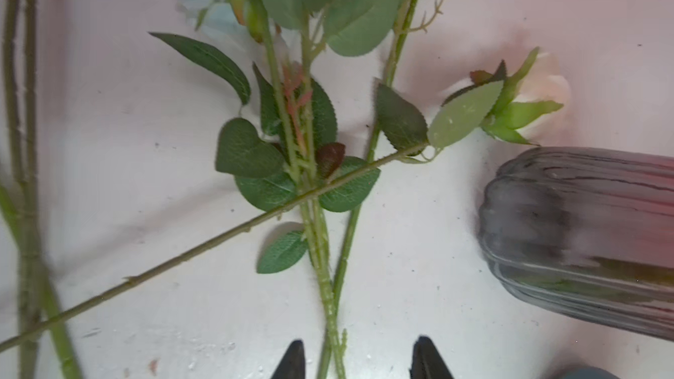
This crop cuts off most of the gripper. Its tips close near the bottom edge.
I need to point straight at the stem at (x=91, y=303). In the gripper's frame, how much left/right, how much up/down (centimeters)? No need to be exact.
13 cm to the left, 4 cm down
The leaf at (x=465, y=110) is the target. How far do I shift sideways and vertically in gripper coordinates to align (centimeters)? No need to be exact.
6 cm to the right, 3 cm up
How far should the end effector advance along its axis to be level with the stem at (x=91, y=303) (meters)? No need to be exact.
0.06 m
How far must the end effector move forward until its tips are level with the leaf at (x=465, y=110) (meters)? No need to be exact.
0.12 m
